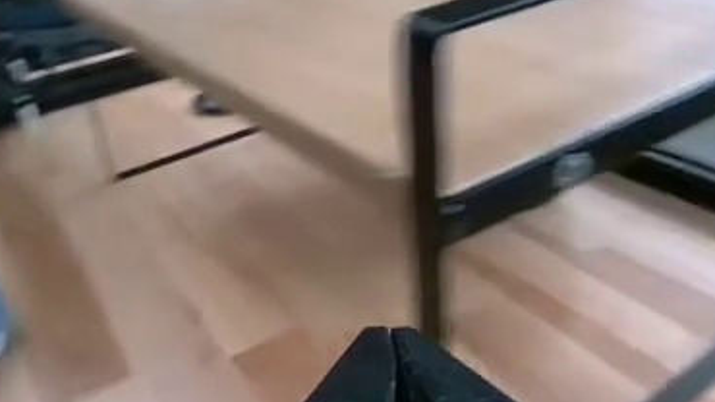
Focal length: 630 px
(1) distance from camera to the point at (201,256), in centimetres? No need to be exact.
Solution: 38 cm.
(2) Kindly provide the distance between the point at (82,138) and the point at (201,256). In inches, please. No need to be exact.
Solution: 11 in.
